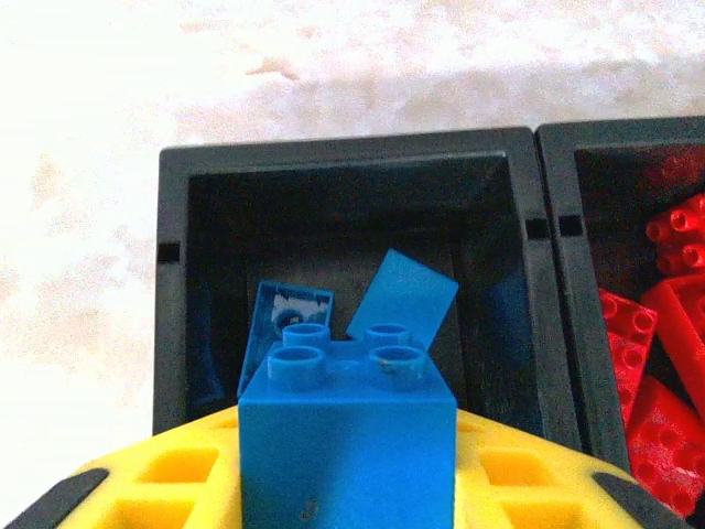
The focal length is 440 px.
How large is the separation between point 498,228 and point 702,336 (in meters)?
0.110

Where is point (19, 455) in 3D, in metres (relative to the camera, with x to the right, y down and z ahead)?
(-0.148, 0.085, 0.195)

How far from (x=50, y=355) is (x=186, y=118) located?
0.443ft

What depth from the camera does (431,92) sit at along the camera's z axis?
0.229 metres

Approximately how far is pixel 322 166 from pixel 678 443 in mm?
177

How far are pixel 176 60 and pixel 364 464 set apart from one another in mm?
242

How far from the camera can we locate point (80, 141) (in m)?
0.226

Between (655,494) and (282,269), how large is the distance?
0.590ft

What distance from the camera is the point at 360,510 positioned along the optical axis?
6.4 cm

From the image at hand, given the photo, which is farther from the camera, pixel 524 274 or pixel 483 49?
pixel 483 49

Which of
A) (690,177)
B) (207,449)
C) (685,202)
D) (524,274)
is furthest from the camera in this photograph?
(685,202)

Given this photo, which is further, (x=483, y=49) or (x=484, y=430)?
(x=483, y=49)

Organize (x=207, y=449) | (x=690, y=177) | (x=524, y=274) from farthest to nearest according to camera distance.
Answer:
1. (x=690, y=177)
2. (x=524, y=274)
3. (x=207, y=449)

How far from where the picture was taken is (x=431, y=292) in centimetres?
17.3

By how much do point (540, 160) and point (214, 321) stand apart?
121 mm

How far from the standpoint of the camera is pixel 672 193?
178 mm

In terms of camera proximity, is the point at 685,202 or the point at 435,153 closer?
the point at 435,153

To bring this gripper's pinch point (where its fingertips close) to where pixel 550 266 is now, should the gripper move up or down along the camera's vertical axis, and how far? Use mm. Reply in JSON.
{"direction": "up", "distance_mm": 35}

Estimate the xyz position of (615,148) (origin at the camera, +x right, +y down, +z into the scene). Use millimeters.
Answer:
(86, -38, 137)

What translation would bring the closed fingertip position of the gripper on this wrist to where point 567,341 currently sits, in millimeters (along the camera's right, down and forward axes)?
(65, -13, 33)

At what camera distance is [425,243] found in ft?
0.684

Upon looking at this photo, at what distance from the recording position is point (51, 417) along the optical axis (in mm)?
198

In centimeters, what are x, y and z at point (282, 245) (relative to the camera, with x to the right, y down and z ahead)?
(-3.0, -1.1, 20.9)

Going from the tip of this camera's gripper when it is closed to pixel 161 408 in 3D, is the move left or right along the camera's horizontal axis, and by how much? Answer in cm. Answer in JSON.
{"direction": "left", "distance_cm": 5.3}

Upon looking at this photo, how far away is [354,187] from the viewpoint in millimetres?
155

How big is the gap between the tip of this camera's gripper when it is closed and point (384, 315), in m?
0.080

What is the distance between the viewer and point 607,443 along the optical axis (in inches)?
4.66
